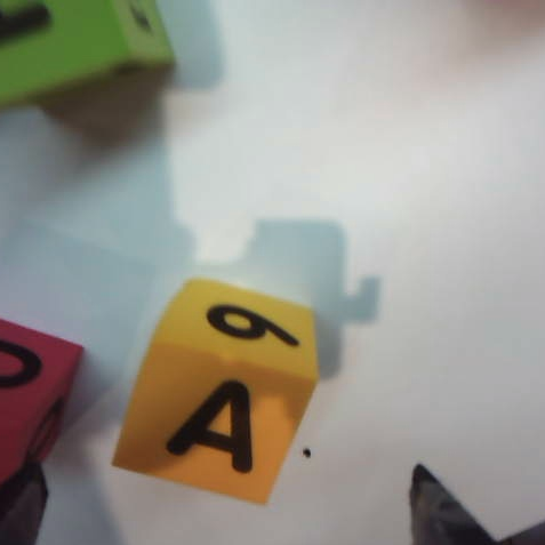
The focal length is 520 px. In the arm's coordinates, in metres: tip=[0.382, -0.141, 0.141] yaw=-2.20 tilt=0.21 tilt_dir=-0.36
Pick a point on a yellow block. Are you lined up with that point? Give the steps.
Yellow block: pixel (217, 394)
Going straight down, the gripper lands at: (256, 341)
Gap right in the image ~ -0.011 m
Gap up in the image ~ -0.014 m
Image right, in the arm's axes = (cos(yaw), sin(yaw)) = (cos(-2.20), sin(-2.20)) = (-0.589, -0.808)
Image up, in the arm's axes = (-sin(yaw), cos(yaw)) = (0.808, -0.589)
Move = gap right * image right + gap up * image up = -0.011 * (-0.589, -0.808) + (-0.014) * (0.808, -0.589) = (-0.005, 0.017) m
New position = tip + move = (0.382, -0.141) + (-0.005, 0.017) = (0.377, -0.124) m
Distance to move = sqrt((-0.005)**2 + 0.017**2) = 0.018 m
Lined up (within 0.02 m)? 0.018 < 0.02, so yes
